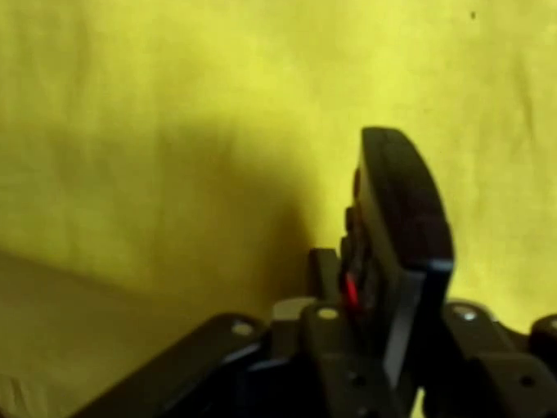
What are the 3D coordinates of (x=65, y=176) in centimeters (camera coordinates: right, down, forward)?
(-6.6, -1.0, 18.1)

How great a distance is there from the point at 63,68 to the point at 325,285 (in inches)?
3.60

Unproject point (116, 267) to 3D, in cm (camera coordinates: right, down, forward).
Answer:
(-5.5, 2.0, 19.9)

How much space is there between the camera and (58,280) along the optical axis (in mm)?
204

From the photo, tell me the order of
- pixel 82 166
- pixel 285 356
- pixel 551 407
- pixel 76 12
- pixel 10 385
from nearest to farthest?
pixel 551 407 → pixel 285 356 → pixel 76 12 → pixel 82 166 → pixel 10 385

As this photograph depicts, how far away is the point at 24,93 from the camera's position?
164mm

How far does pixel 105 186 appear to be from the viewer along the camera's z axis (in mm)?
184

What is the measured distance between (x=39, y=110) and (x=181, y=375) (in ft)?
0.329

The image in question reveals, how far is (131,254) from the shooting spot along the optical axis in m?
0.198

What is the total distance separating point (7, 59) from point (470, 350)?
0.442 feet

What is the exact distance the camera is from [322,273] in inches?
6.07

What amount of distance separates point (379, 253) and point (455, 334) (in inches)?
0.91

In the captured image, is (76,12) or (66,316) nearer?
(76,12)

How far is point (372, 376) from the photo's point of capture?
0.099 m

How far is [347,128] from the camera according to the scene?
183 mm

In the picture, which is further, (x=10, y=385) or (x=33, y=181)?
(x=10, y=385)

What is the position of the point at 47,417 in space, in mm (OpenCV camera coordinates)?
(-130, 118, 330)

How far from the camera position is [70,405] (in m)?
0.298

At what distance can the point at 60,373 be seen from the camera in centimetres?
27.3

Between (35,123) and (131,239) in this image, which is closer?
(35,123)

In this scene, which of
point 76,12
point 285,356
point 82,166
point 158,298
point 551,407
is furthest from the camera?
point 158,298

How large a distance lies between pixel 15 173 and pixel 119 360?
0.107 metres

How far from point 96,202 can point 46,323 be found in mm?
80
